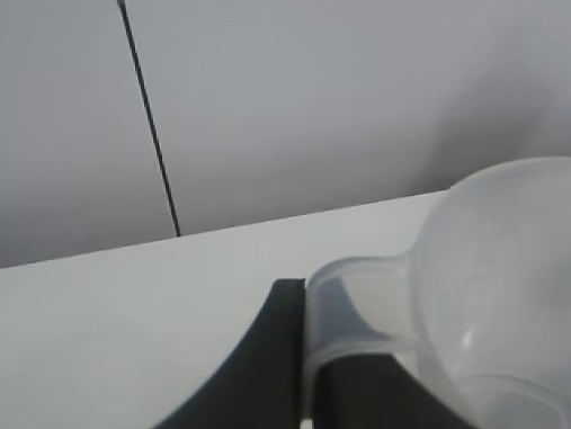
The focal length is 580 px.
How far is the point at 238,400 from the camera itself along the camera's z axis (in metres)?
0.08

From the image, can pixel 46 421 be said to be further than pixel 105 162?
No

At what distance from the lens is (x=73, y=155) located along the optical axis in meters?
0.44

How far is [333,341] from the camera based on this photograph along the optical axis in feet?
0.31

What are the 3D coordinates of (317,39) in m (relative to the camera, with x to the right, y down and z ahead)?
(0.023, -0.130, 0.426)

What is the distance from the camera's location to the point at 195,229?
1.650ft

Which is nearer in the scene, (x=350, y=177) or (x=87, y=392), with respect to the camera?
(x=87, y=392)

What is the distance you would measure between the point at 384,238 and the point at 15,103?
0.905 ft

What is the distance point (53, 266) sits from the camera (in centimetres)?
44.3

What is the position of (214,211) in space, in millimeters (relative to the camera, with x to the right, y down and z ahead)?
(-60, -3, 496)

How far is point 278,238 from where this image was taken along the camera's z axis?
439 mm

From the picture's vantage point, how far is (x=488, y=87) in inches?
18.94

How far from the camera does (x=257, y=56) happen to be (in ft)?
1.39

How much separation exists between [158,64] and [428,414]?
381 mm

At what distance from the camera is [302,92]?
0.45 m

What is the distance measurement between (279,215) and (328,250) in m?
0.10

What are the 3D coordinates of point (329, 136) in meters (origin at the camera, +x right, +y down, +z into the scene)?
(0.036, -0.064, 0.478)

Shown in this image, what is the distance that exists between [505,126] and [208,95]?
264 millimetres

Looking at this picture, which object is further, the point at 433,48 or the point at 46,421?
the point at 433,48

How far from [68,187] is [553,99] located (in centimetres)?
41.4

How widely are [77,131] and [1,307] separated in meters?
0.13
